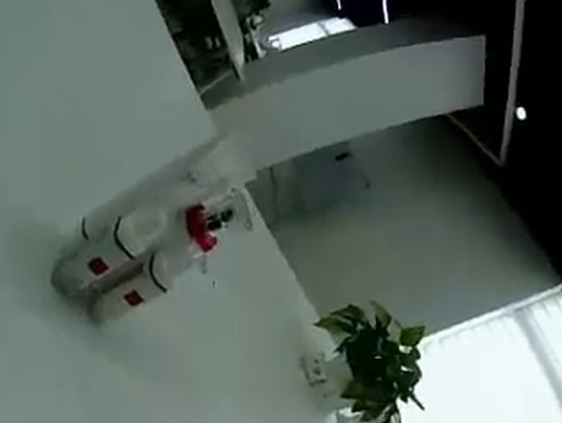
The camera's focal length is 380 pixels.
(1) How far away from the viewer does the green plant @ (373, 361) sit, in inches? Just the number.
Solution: 39.2
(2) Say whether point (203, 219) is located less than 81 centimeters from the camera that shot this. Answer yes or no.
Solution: yes
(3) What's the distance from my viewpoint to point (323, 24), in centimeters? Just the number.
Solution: 588.0
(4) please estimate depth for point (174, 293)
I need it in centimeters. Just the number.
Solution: 49.6
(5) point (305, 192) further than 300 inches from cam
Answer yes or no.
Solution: no
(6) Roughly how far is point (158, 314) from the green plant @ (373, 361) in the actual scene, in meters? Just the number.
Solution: 0.765
